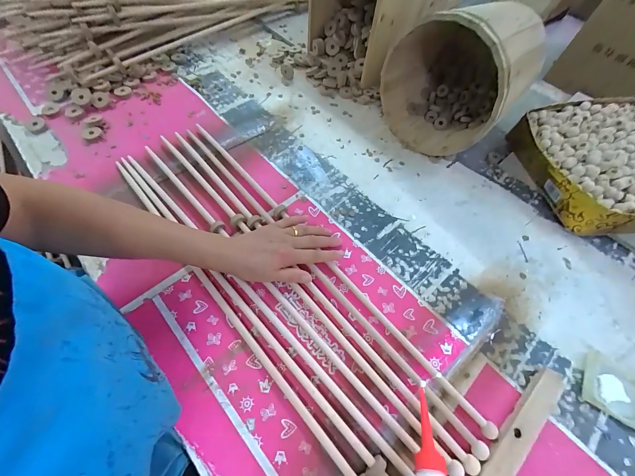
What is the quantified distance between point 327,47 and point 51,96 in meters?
0.641

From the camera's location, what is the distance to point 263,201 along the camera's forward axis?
49.0 cm

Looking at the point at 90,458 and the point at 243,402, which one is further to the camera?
the point at 243,402

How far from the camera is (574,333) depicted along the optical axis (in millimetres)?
402

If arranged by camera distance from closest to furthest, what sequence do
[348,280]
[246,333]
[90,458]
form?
[90,458] < [246,333] < [348,280]

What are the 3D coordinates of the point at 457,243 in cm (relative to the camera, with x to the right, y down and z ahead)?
(24.5, 0.9, 47.6)

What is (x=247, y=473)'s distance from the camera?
311 millimetres

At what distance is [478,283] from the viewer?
0.436 metres

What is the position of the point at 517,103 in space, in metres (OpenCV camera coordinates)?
(0.477, -0.321, 0.648)

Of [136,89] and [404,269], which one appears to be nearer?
[404,269]

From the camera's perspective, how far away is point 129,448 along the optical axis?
0.209m

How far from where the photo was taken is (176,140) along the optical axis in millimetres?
550

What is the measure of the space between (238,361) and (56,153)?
1.767 ft

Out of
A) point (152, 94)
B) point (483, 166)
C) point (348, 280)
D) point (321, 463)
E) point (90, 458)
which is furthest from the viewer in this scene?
point (152, 94)

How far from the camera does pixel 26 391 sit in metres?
0.163

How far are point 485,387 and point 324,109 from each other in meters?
0.606

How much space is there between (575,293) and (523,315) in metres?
0.105

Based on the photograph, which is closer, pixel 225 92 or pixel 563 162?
pixel 563 162

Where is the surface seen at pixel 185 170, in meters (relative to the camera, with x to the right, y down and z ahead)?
(-0.251, -0.128, 0.517)

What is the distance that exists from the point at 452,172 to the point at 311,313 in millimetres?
406

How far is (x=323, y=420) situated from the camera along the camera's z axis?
0.337 meters

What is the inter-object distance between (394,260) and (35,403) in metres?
0.420

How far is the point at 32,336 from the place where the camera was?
0.175 metres
